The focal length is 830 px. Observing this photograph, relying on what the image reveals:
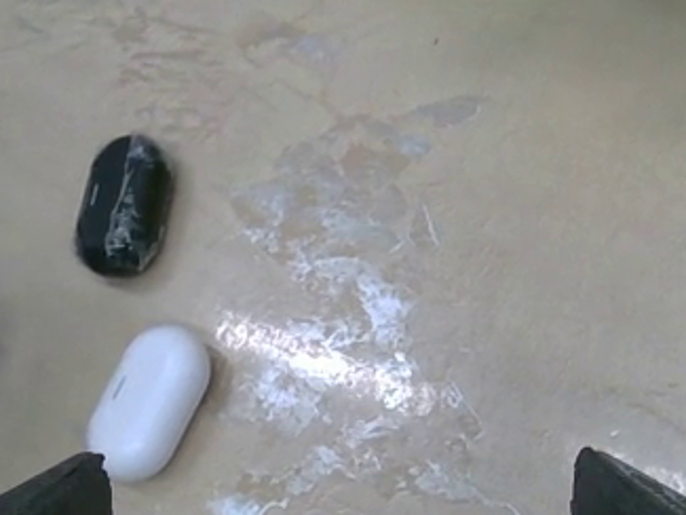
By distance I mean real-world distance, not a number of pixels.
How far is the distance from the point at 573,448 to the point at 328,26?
0.731 feet

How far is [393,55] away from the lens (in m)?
0.381

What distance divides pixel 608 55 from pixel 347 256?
13.3cm

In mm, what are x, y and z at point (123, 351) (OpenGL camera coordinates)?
(-98, -42, -367)

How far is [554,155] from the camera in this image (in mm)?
339

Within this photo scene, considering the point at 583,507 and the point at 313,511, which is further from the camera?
the point at 313,511

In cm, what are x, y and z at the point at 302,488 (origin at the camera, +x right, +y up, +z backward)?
(-1.6, -9.1, -31.8)

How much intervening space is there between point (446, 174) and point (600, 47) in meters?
0.080

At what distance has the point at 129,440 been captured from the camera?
1.056ft

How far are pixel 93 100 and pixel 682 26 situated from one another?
275mm

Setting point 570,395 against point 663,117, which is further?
point 663,117

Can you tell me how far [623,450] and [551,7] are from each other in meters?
0.190

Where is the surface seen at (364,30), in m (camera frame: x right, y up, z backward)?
(0.010, 0.101, -0.392)

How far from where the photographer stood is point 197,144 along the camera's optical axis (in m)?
0.398

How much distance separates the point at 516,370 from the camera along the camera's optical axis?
31.0cm

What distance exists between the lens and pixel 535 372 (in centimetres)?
30.7

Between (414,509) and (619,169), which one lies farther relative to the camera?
(619,169)

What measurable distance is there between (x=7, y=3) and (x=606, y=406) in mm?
385

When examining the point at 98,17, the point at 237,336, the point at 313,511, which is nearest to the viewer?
the point at 313,511

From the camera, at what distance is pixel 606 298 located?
1.017 feet

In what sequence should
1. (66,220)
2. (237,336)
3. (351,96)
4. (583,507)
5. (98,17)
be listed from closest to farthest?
(583,507) < (237,336) < (351,96) < (66,220) < (98,17)

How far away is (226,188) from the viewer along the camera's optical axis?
38.3 cm

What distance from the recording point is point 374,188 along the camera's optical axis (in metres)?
0.359
